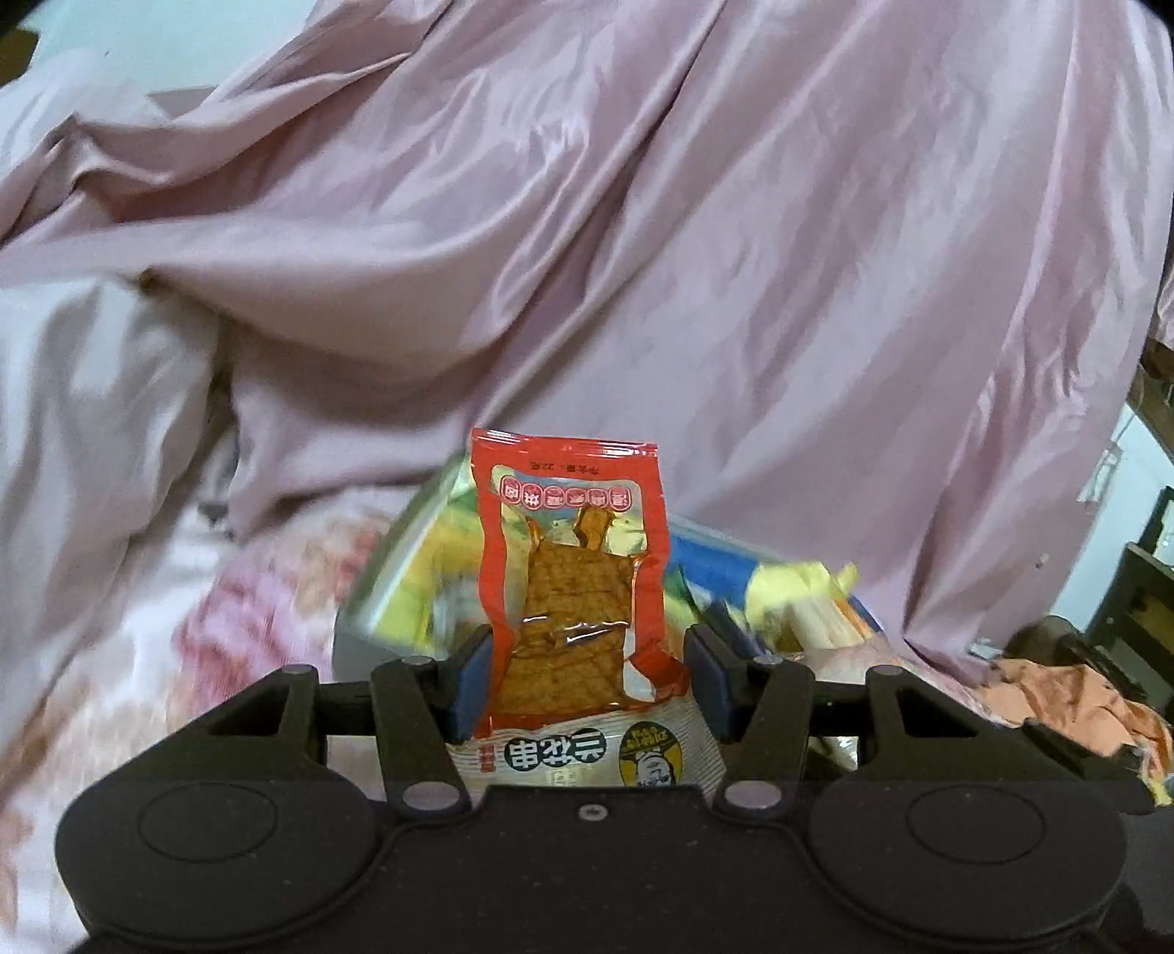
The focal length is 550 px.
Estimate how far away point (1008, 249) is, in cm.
43.3
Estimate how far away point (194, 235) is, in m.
0.197
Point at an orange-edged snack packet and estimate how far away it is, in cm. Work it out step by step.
Position in the image: (572, 514)
Edge pixels: (479, 580), (662, 570)
Span in pixels = √((662 - 479)² + (580 - 570)²) = 183 px
Real span ≈ 5.9 cm
Depth = focal length · real span / span in pixels = 550 · 5.9 / 183 = 17.7 cm
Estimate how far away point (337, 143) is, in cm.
32.7
